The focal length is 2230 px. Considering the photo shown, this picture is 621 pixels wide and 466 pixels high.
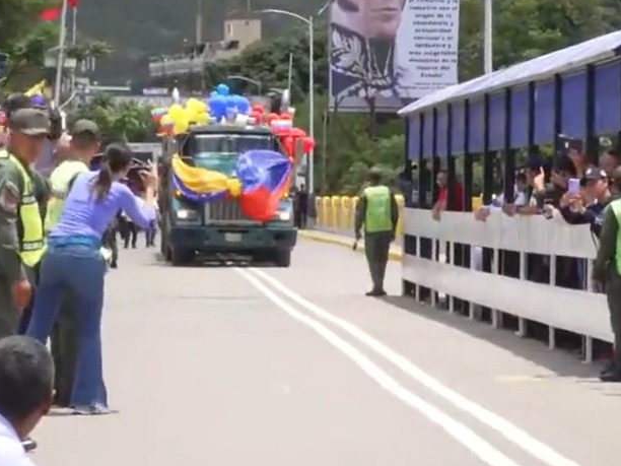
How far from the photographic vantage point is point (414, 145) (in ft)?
109

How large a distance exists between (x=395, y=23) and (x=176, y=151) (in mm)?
14698

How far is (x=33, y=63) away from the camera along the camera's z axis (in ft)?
192

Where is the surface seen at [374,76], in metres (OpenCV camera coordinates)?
(1.62, -3.94, 56.41)

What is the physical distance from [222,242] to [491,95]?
682 inches

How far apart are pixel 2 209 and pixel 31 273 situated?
1.81m

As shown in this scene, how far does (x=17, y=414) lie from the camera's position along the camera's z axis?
17.7ft

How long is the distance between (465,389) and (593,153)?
433 cm

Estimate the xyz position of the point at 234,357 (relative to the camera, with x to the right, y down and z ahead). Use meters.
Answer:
(-0.67, 1.10, 19.73)

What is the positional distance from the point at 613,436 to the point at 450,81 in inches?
1689

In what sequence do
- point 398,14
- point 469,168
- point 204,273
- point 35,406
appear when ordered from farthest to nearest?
point 398,14, point 204,273, point 469,168, point 35,406

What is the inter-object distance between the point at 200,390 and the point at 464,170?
1288 cm

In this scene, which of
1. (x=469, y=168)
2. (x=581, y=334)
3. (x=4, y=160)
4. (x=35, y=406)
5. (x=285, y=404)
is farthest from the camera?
(x=469, y=168)

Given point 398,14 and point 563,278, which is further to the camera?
point 398,14

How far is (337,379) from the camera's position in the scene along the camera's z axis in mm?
17533

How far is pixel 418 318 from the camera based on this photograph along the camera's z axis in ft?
86.8

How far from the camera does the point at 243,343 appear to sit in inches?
850

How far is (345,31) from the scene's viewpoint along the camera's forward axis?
56.7 m

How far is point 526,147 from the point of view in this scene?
964 inches

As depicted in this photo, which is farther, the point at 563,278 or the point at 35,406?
the point at 563,278

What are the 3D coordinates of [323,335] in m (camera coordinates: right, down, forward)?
(0.13, 1.04, 22.72)

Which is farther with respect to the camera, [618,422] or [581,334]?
[581,334]

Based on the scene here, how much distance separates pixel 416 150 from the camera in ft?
108
